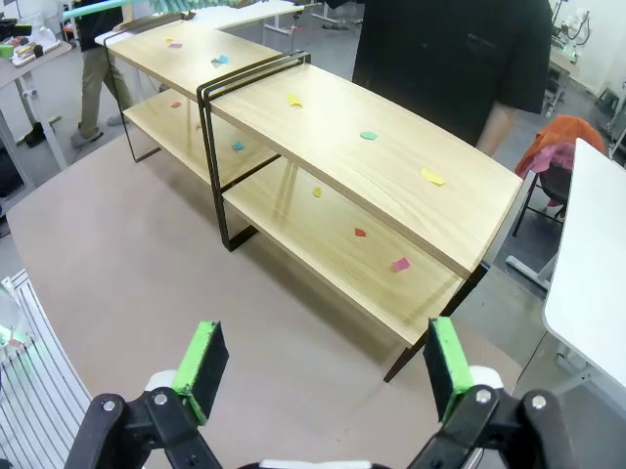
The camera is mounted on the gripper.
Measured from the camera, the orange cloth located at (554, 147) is 140.9 cm away.
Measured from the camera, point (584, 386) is 112.8 cm away.
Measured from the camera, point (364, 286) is 48.5 cm away.
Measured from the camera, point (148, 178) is 76.2 cm away.
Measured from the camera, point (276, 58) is 48.1 cm away.
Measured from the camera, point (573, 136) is 134.0 cm away.
